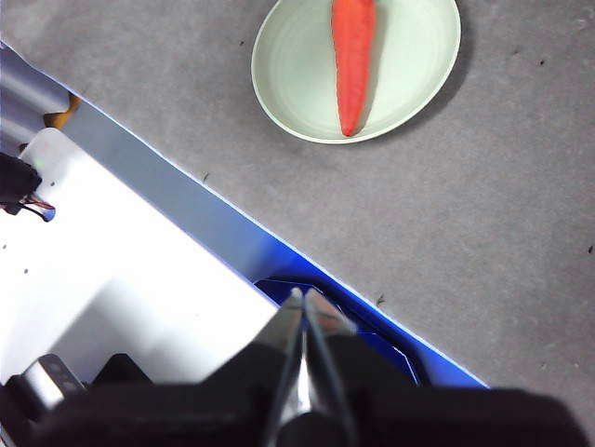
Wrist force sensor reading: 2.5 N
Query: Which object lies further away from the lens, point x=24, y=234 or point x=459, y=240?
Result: Point x=24, y=234.
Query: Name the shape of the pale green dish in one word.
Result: Round
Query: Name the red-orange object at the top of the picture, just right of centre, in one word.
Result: Carrot
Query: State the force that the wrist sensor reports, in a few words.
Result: 2.5 N
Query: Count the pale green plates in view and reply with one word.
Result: One
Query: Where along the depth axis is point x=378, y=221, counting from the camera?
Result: Point x=378, y=221 sits about 0.371m away.
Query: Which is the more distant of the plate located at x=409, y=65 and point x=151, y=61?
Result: The more distant is point x=151, y=61.
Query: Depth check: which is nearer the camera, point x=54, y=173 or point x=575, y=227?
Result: Going with point x=575, y=227.
